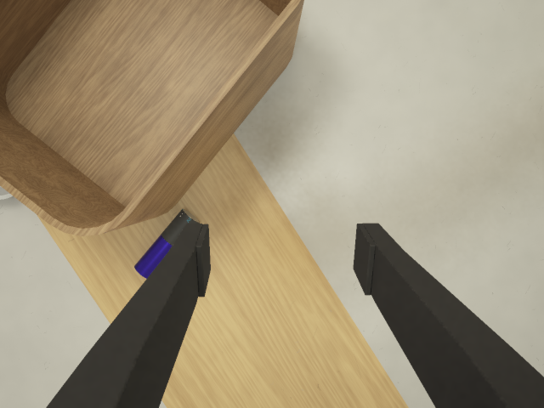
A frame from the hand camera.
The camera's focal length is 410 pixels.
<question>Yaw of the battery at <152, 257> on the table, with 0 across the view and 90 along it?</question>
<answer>~50 deg</answer>
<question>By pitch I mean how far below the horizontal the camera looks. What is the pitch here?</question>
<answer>~87 deg</answer>
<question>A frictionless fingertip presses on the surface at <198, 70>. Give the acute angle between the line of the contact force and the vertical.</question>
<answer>~0 deg</answer>
